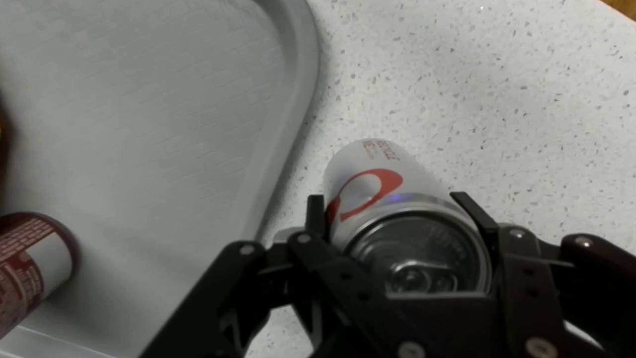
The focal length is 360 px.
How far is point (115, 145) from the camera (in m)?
0.218
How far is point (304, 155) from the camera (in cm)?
22.1
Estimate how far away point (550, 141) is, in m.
0.216
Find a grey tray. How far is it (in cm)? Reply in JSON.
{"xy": [157, 87], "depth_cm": 20.8}
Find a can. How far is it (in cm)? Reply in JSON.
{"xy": [400, 226], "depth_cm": 12.9}
